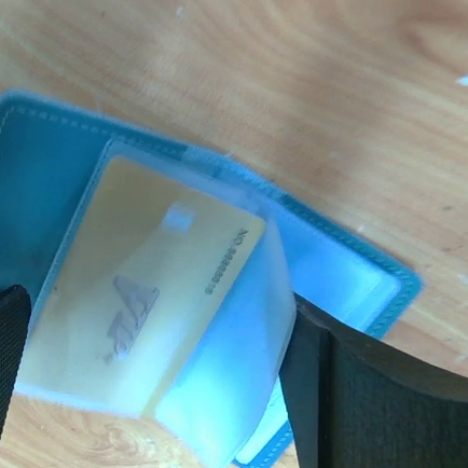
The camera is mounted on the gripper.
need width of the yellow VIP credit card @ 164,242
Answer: The true width of the yellow VIP credit card @ 164,242 is 5.0 cm.
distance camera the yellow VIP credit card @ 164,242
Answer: Looking through the camera, the yellow VIP credit card @ 164,242 is about 13.7 cm away.
